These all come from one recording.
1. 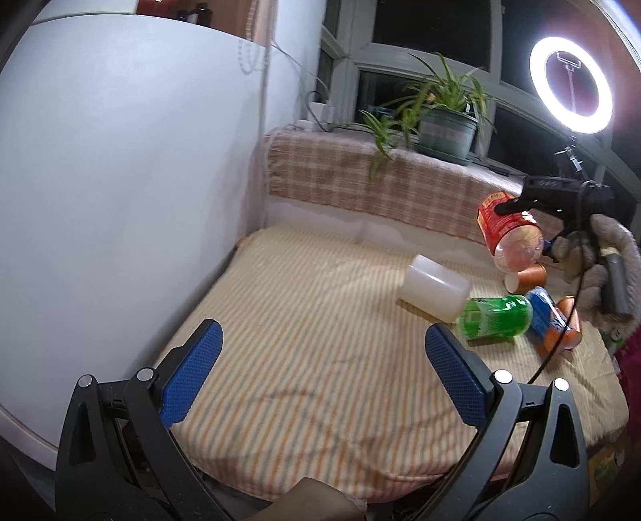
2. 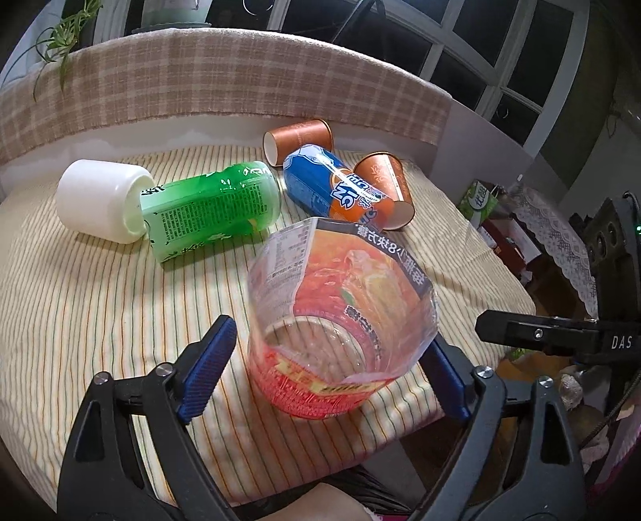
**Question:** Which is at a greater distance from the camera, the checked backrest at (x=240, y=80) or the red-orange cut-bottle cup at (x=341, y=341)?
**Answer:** checked backrest

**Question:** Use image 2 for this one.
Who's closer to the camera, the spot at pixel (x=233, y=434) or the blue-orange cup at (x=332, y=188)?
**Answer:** spot at pixel (x=233, y=434)

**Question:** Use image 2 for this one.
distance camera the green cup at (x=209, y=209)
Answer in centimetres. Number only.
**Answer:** 17.5

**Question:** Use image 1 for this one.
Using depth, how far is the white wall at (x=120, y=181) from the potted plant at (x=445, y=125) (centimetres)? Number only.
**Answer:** 58.0

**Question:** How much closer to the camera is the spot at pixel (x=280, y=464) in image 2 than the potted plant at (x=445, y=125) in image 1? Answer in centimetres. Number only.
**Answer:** 32.3

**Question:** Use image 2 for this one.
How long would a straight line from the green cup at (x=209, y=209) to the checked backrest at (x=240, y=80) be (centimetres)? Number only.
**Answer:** 22.6

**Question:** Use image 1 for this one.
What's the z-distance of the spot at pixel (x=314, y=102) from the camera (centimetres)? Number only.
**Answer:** 58.6

